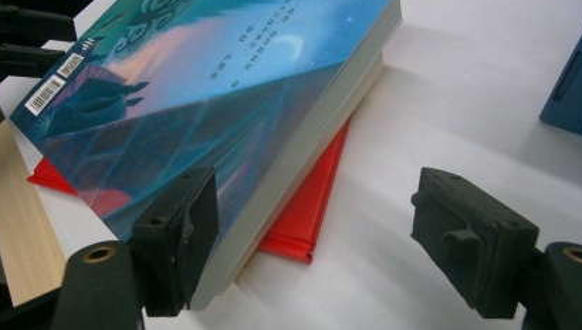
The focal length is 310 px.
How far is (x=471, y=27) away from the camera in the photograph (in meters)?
0.175

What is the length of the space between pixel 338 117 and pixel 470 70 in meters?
0.077

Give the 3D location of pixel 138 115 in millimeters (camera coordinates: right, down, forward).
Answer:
(-86, -28, 172)

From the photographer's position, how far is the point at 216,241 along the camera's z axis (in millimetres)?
98

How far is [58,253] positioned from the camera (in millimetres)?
231

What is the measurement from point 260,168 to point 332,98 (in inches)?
1.80

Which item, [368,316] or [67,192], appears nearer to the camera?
[368,316]

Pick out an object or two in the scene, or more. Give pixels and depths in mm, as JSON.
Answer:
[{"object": "red book", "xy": [307, 208], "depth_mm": 148}]

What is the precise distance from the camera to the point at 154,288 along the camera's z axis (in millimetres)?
69

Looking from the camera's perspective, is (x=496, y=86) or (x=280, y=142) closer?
(x=280, y=142)

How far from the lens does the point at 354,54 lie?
13.6cm

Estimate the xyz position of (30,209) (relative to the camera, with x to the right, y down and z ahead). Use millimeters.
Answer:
(-233, 40, 271)

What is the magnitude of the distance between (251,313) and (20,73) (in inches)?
10.52

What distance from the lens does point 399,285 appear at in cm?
12.8

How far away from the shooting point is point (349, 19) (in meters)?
0.145

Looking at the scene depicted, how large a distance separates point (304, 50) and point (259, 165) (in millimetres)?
61

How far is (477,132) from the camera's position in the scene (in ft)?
0.479

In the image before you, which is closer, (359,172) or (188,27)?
(359,172)
